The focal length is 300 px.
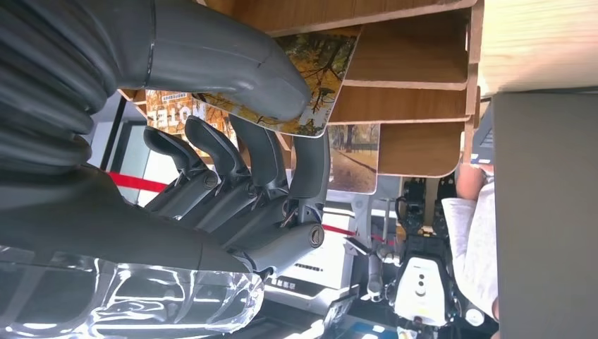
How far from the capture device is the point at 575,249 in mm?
223

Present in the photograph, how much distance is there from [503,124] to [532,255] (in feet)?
0.430

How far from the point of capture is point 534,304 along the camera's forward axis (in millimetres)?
211

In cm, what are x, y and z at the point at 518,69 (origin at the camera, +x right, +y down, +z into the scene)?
(20.5, -9.7, 28.0)

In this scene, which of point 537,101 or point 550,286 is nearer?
point 550,286

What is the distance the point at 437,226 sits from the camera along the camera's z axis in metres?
1.999

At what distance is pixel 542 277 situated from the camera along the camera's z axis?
21.8 cm

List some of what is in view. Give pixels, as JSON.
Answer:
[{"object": "room key card", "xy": [326, 67]}, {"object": "wooden holder", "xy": [417, 70]}]

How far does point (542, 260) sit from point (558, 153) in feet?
0.341

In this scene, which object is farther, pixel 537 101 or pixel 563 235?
pixel 537 101

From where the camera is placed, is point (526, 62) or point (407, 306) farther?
point (407, 306)

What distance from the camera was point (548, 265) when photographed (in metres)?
0.222

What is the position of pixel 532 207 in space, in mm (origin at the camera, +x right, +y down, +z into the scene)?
(192, 28, 247)

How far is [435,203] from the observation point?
6.837 ft

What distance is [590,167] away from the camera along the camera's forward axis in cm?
25.2

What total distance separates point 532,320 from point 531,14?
0.712ft

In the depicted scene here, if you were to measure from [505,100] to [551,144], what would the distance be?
0.064 meters

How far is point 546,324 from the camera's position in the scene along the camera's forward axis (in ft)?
0.665
